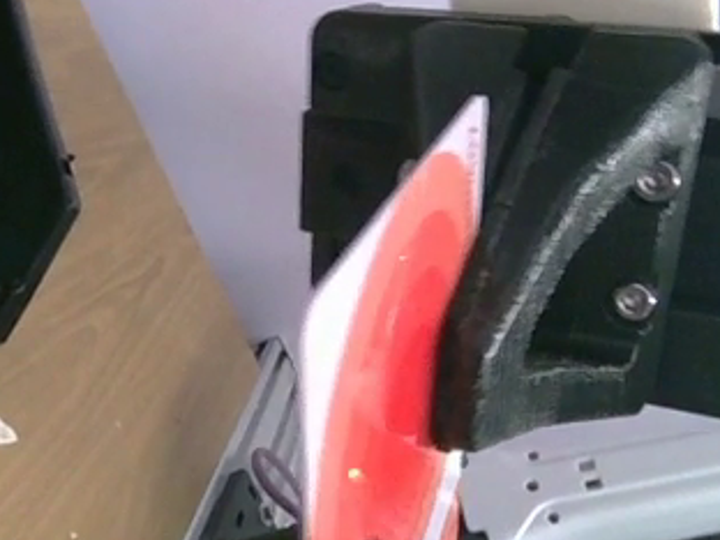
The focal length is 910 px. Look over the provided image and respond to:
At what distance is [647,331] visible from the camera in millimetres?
154

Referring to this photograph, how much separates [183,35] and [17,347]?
1.160ft

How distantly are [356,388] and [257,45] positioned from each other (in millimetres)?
642

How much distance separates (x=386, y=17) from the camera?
163 mm

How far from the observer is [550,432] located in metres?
0.469

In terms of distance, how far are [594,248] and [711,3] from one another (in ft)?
0.173

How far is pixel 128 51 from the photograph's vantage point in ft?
2.291

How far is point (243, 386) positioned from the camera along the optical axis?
67.2 centimetres

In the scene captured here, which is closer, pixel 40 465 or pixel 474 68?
pixel 474 68

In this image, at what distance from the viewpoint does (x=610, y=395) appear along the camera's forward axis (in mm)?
150

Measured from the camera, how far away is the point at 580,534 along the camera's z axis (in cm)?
44.3

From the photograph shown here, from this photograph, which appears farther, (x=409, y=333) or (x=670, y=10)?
(x=670, y=10)

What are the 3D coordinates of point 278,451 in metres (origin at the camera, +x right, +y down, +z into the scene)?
(-0.062, 0.136, 0.677)

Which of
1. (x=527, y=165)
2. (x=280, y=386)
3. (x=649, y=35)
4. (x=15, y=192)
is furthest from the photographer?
(x=280, y=386)

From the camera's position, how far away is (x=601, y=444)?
462 mm

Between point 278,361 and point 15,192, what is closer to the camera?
point 15,192

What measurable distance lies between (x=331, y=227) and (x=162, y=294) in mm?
427

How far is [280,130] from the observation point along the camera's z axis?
709mm

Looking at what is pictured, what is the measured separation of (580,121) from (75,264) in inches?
16.20

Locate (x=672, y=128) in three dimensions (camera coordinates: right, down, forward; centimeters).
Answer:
(4.6, -2.1, 13.6)

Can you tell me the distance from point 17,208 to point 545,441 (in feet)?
0.921

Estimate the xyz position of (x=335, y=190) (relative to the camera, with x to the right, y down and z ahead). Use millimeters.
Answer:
(-5, -16, 181)

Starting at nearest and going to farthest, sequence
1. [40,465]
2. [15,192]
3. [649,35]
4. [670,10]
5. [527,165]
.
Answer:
1. [527,165]
2. [649,35]
3. [670,10]
4. [15,192]
5. [40,465]
